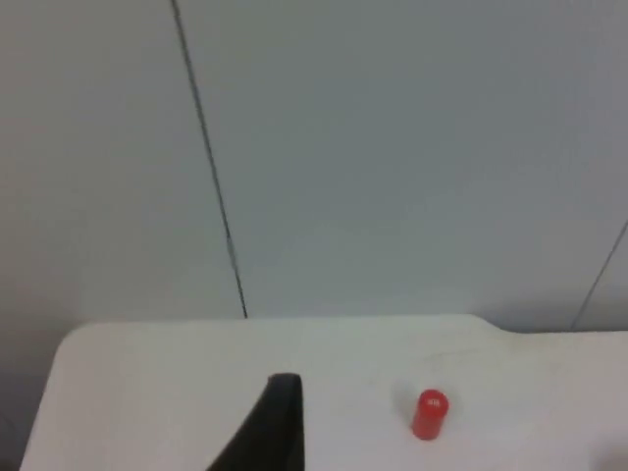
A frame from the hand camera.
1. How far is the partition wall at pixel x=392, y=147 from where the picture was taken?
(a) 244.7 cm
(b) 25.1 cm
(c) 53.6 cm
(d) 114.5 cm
c
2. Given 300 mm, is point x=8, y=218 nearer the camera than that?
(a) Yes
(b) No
b
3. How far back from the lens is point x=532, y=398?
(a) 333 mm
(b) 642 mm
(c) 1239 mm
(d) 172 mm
b
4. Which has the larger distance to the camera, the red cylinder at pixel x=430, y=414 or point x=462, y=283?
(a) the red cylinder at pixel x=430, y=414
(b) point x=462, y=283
b
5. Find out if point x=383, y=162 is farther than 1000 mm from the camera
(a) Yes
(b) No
b
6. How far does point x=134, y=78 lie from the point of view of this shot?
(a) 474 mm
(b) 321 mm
a
